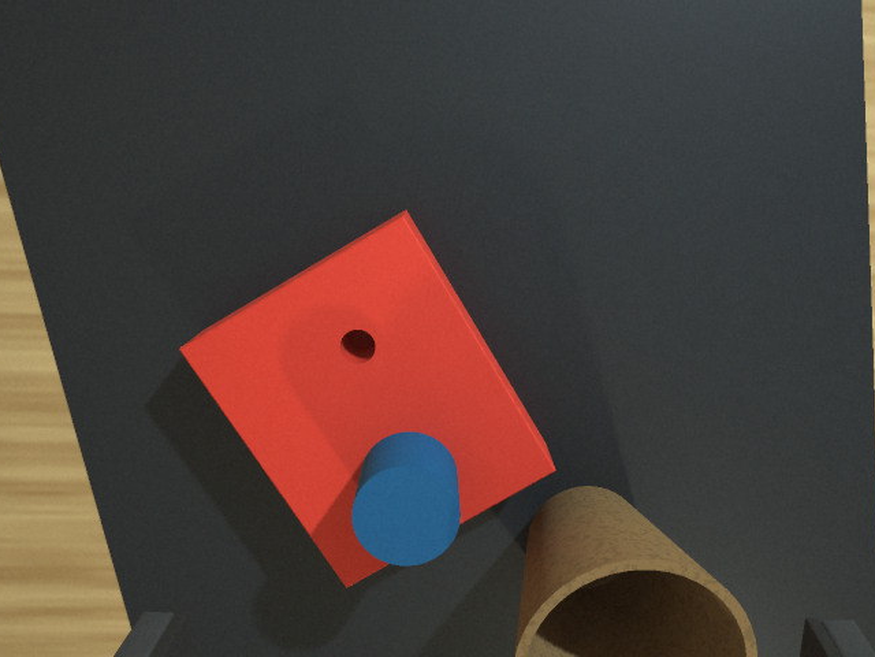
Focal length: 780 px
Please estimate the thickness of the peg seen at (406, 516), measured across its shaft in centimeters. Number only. 2.8
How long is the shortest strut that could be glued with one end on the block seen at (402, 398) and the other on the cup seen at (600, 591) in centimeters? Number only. 1.4
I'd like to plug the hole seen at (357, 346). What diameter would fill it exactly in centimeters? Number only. 1.0
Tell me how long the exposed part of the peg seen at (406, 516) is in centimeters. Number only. 2.5
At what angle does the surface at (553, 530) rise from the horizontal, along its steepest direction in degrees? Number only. 80
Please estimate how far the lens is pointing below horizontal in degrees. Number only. 77
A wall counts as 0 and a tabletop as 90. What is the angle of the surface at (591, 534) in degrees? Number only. 10
